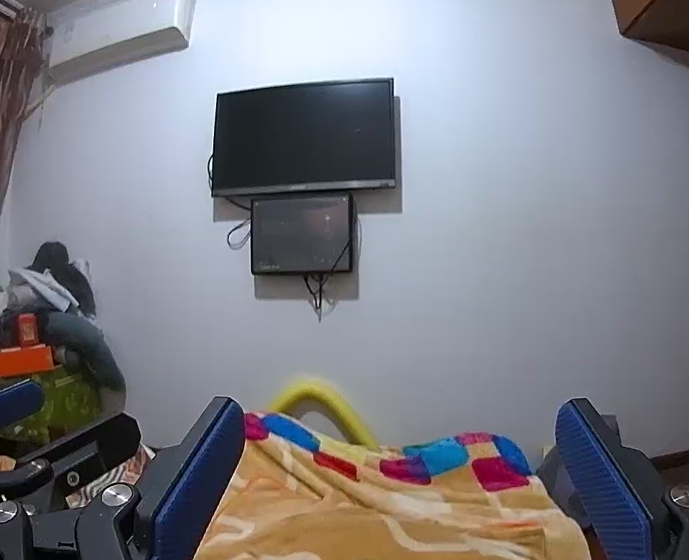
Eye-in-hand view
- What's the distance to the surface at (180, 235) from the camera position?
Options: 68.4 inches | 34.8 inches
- 68.4 inches
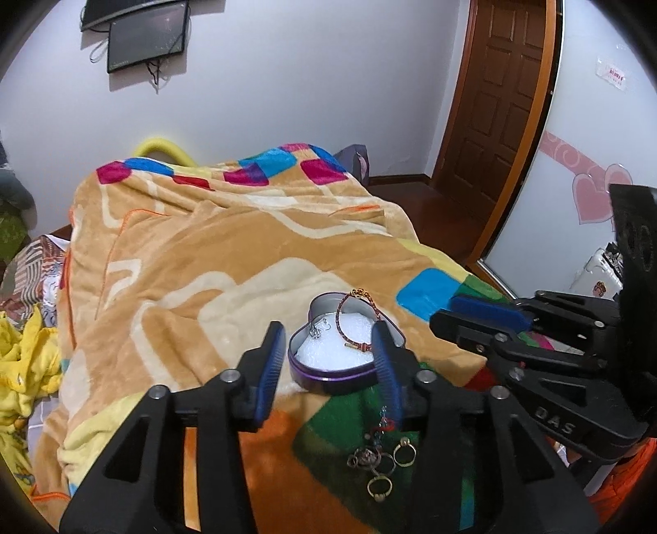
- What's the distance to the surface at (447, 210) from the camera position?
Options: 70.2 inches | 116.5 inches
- 70.2 inches
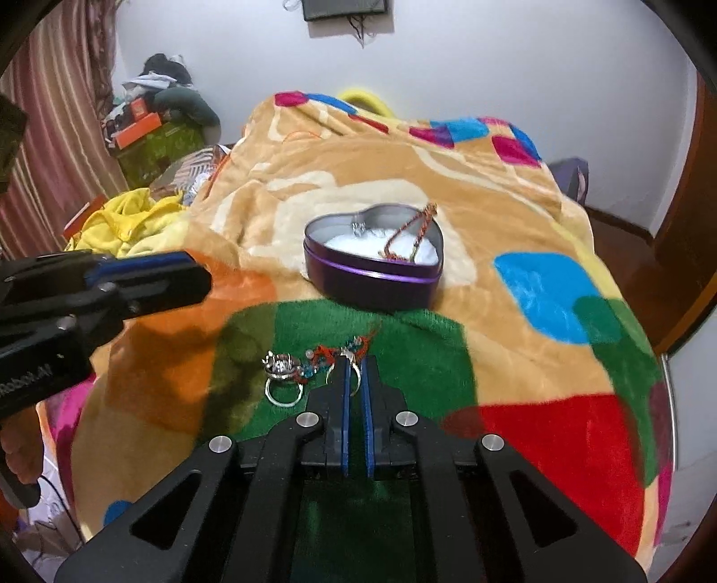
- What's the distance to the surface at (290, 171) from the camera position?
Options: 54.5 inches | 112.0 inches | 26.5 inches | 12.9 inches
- 12.9 inches
